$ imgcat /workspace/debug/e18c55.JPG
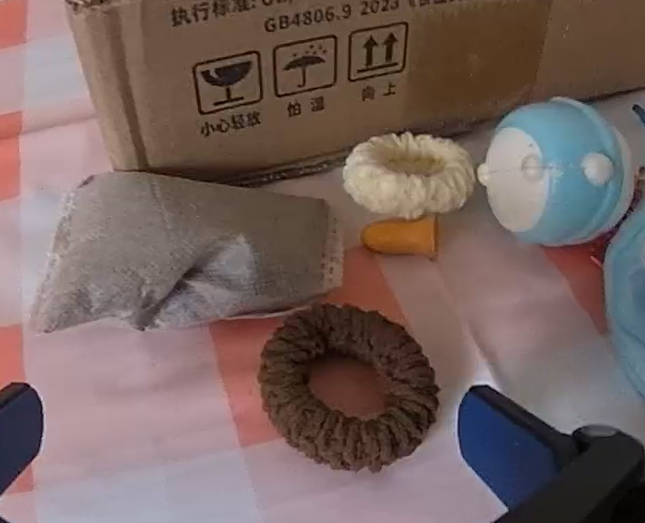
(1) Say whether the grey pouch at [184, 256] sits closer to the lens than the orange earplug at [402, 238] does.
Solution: yes
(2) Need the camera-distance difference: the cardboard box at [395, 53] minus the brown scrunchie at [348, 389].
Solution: Just about 3.2 cm.
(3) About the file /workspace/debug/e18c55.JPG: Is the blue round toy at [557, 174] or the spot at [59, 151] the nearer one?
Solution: Going with the blue round toy at [557, 174].
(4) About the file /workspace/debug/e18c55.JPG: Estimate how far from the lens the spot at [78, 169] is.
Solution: That's 22.8 cm.
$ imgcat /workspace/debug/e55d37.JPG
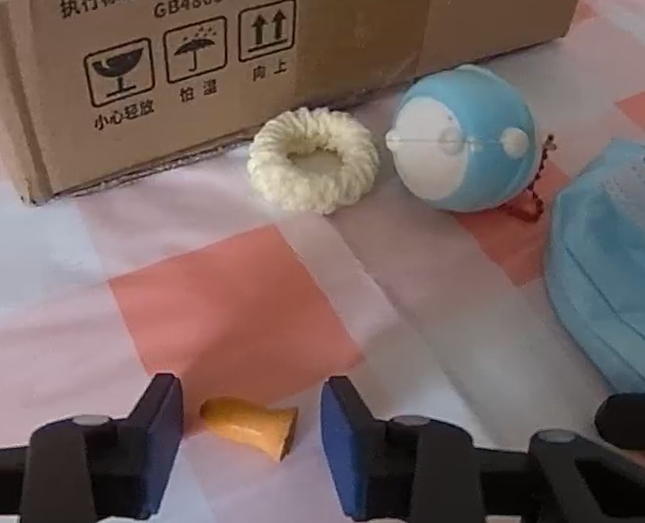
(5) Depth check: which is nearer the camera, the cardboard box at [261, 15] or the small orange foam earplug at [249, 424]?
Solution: The nearer one is the small orange foam earplug.
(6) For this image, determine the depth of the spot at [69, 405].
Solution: Maybe 16.1 cm.
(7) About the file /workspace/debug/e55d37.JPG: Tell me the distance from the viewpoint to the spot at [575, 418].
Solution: It's 17.0 cm away.
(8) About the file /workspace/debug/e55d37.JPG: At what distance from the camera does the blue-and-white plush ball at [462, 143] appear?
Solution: Looks like 18.5 cm.
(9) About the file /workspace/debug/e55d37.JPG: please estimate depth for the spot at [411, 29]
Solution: About 22.8 cm from the camera.
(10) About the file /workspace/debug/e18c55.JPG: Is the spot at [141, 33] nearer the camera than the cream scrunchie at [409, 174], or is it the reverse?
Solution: The spot at [141, 33] is nearer.
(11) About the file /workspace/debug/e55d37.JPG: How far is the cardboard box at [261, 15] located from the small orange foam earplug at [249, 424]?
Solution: Roughly 11.8 cm.
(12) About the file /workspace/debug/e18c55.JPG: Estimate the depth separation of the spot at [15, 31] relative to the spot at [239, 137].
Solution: The spot at [15, 31] is farther by 8.7 cm.
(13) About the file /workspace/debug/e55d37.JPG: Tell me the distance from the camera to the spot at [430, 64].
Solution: Maybe 25.0 cm.
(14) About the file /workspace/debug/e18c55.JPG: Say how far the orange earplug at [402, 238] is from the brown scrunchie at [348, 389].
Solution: It comes to 5.2 cm.
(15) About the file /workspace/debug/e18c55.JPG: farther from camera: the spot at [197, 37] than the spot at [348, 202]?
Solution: no
